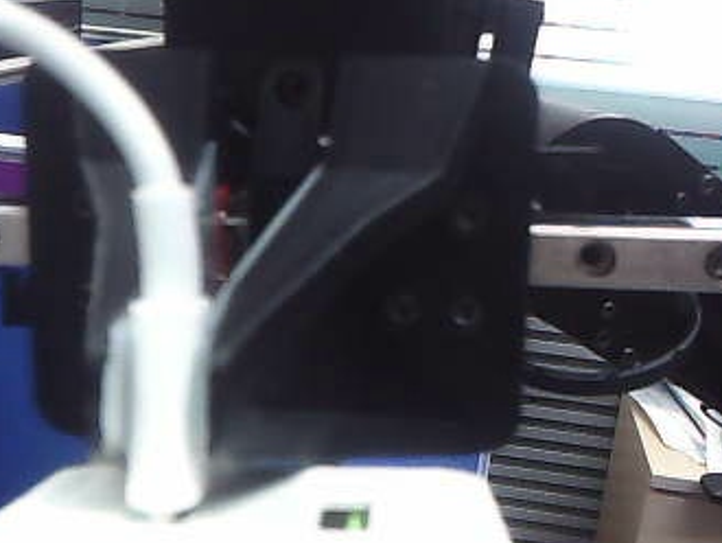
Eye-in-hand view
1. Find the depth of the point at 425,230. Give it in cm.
14.7
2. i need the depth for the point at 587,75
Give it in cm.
186.3
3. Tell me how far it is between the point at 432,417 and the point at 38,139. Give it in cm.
7.6
